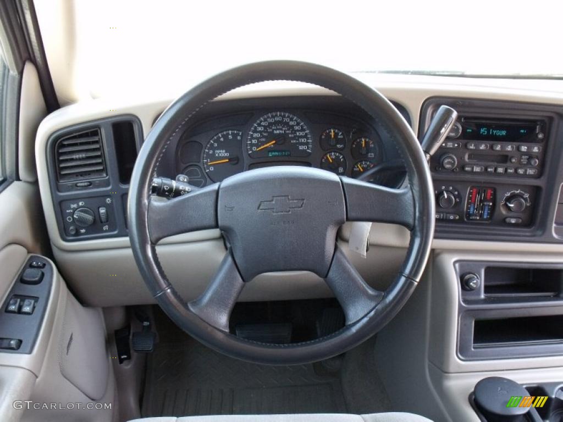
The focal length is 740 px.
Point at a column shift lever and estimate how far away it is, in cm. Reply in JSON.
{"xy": [438, 130], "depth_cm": 104.1}
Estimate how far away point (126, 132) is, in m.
1.23
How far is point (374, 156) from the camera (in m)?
1.26
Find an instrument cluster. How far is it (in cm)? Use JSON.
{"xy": [279, 144], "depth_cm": 124.4}
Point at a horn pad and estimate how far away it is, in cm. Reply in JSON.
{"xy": [281, 218], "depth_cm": 96.1}
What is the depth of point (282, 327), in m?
1.50
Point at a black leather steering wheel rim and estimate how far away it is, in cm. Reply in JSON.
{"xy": [211, 193], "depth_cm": 97.0}
